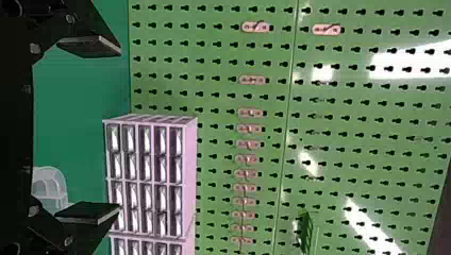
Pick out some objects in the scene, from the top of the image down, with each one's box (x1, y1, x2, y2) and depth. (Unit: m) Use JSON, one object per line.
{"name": "green perforated pegboard", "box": [130, 0, 451, 255], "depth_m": 0.699}
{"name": "pink pegboard hook", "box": [241, 20, 271, 33], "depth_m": 0.659}
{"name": "pink pegboard hook", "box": [312, 23, 341, 36], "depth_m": 0.641}
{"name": "pink pegboard hook", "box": [234, 169, 257, 180], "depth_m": 0.753}

